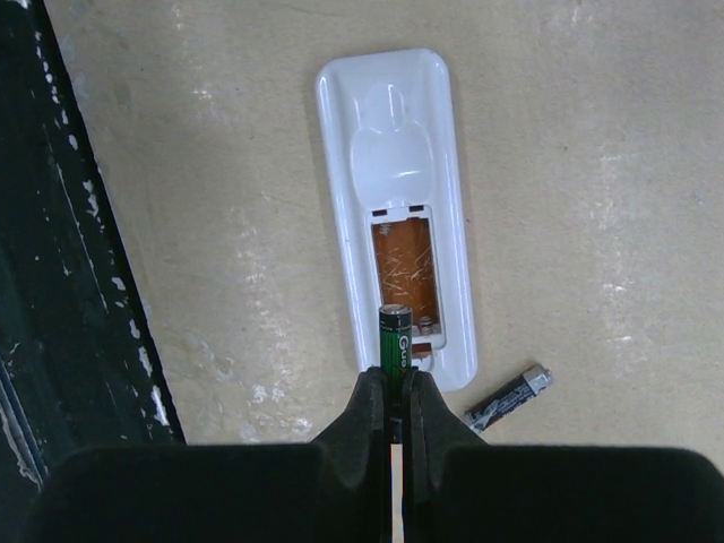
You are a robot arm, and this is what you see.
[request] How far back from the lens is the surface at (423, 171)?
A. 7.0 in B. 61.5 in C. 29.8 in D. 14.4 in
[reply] A.
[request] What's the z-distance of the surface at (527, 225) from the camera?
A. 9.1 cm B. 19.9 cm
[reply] B.
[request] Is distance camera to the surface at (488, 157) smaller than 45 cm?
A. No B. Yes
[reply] B.
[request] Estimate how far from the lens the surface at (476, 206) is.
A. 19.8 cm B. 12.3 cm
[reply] A.
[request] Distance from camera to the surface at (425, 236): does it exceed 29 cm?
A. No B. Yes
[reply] A.
